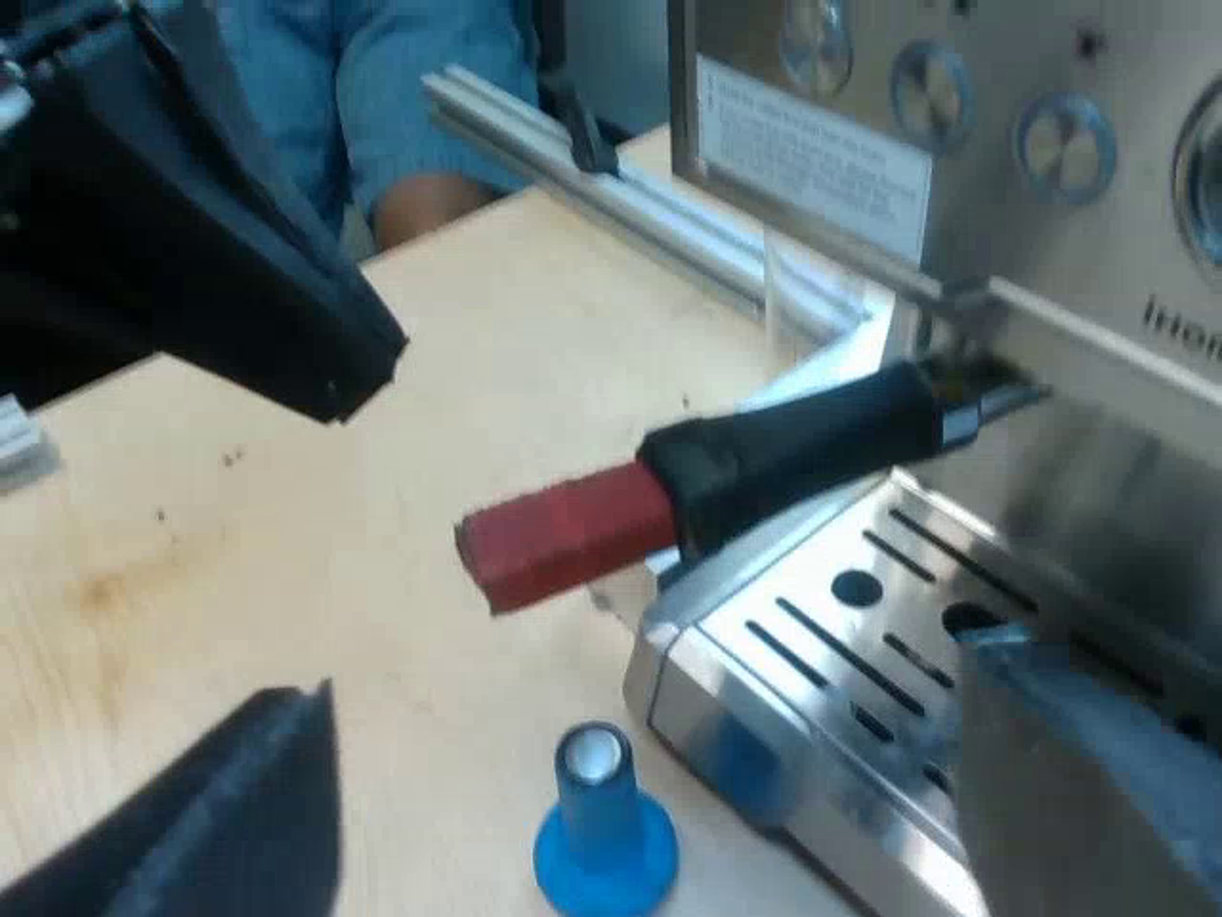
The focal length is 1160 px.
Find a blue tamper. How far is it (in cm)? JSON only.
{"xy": [604, 845], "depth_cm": 38.0}
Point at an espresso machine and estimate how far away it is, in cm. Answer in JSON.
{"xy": [969, 597], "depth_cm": 41.9}
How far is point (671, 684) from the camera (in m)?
0.415
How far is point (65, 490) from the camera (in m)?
0.563
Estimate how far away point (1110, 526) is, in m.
0.396
